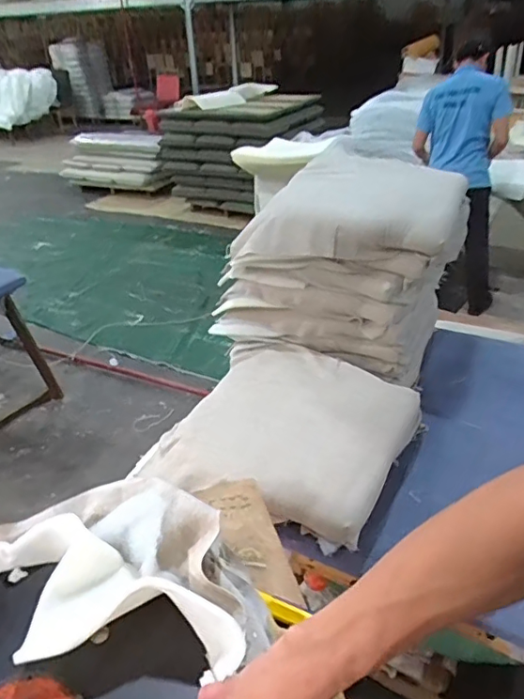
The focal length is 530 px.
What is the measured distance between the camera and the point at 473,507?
1.261ft

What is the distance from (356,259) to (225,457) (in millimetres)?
583

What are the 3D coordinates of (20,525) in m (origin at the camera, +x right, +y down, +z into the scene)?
(-0.321, 0.234, 0.707)

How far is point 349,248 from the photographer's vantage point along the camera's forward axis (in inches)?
52.21

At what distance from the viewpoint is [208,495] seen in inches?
34.57

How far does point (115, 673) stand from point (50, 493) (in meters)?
1.938

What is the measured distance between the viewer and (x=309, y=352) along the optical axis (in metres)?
1.461

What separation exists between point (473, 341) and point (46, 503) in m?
1.890

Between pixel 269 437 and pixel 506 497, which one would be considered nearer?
pixel 506 497

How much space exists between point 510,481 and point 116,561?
48.4cm

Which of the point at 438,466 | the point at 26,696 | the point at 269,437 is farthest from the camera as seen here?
the point at 438,466

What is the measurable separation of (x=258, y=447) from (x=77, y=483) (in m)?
1.540

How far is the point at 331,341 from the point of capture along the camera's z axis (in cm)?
148.2

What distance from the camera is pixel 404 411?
1252 mm

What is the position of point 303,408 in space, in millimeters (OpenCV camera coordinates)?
(100, 140, 1273)

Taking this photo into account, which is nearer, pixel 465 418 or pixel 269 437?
pixel 269 437

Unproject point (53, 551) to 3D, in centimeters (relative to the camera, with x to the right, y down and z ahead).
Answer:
(-26.9, 26.1, 68.9)

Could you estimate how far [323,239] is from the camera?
1325mm

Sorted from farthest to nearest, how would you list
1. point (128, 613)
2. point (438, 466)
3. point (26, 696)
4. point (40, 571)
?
1. point (438, 466)
2. point (40, 571)
3. point (128, 613)
4. point (26, 696)

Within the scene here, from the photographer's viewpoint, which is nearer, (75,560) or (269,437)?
(75,560)

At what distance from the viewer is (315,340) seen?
149.7cm

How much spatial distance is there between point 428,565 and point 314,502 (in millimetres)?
712

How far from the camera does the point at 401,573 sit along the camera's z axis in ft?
1.285
